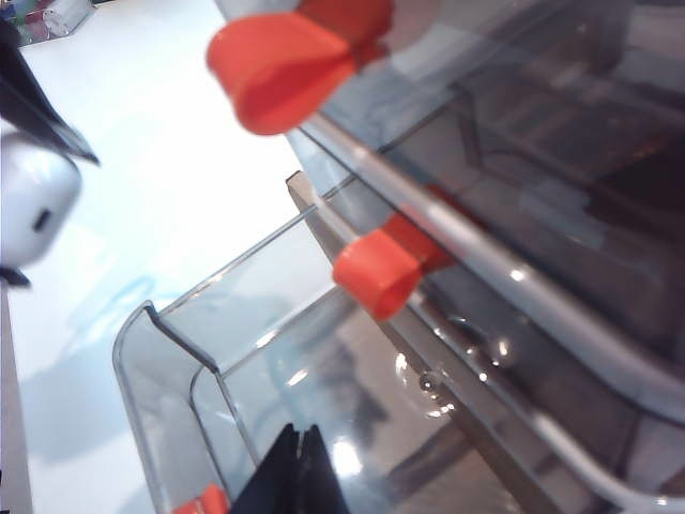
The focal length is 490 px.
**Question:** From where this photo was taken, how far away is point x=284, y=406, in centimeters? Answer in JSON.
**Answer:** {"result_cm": 28.1}

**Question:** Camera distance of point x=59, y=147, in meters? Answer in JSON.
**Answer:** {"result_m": 0.178}

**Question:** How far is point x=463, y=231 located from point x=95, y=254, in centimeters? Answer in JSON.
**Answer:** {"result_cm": 41.8}

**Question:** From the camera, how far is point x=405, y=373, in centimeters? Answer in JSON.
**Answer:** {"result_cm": 27.0}

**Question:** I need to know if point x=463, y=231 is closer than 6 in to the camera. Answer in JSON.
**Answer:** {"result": true}

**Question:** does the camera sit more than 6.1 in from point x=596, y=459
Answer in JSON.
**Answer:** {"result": false}

